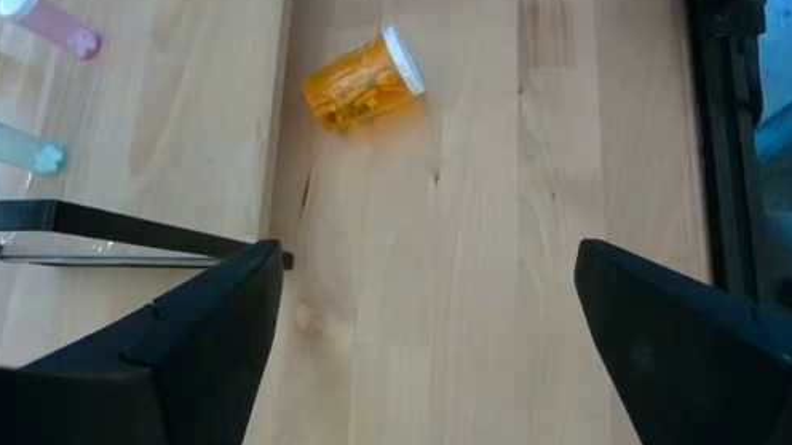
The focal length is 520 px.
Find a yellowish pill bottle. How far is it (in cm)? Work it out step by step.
Pixel: (368, 83)
Edge pixels: (316, 115), (411, 56)
Size in pixels = √((411 - 316)² + (115 - 56)²) = 112 px
Real size ≈ 6.9 cm
Depth = focal length · real size / size in pixels = 520 · 6.9 / 112 = 32.0 cm
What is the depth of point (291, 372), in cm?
31.7
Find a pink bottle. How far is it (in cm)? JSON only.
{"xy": [24, 7], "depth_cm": 32.3}
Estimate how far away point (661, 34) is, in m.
0.309
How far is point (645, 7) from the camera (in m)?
0.317
